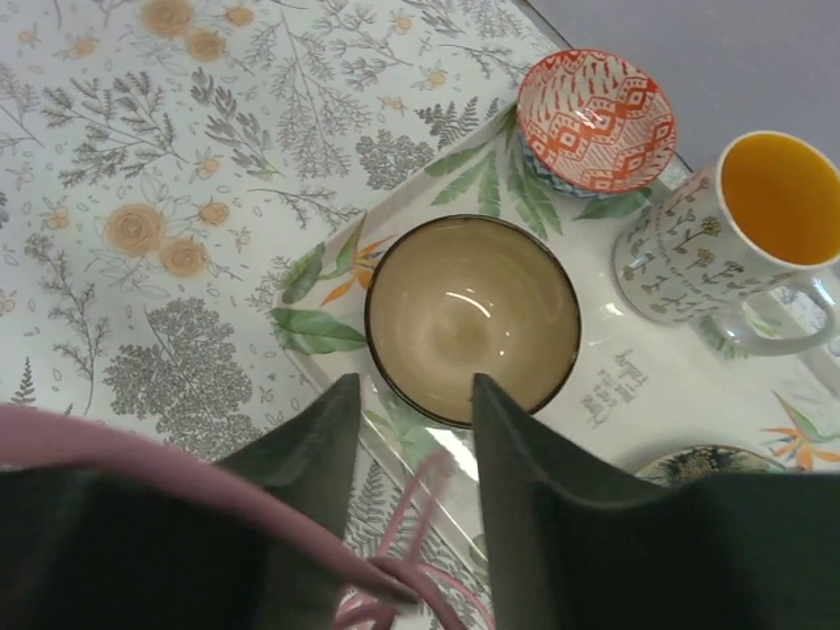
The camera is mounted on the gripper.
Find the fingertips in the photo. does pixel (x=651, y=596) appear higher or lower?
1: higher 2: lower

2

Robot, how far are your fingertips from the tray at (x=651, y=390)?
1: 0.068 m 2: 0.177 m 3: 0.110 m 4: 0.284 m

4

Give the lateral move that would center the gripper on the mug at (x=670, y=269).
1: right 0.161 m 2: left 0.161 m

1

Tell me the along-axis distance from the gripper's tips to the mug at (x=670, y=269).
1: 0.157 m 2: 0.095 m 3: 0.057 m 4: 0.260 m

1

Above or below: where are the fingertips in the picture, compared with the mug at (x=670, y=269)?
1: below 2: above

1

